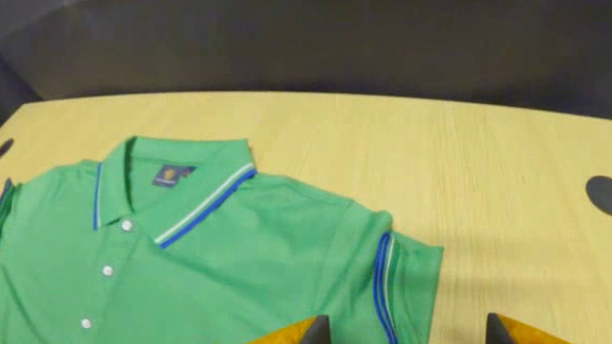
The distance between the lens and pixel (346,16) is 12.2 in.
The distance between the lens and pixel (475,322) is 6.4 in.
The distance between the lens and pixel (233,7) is 13.0 in.
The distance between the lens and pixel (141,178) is 12.1 in.
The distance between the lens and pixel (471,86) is 13.2 in.
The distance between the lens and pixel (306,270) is 8.4 in.
